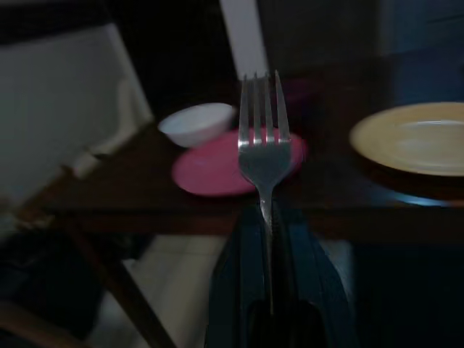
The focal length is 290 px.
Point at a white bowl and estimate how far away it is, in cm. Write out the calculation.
Pixel: (181, 122)
Edges: (167, 136), (235, 109)
Size in the image = √((235 − 167)² + (136 − 109)²) = 73 px
Real size ≈ 14.7 cm
Depth = focal length × real size / size in the image = 290 × 14.7 / 73 = 58.4 cm
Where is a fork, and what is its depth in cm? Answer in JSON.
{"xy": [263, 161], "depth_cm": 12.0}
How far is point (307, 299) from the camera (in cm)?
6.5
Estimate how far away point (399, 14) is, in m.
1.01
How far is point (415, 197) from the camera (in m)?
0.28
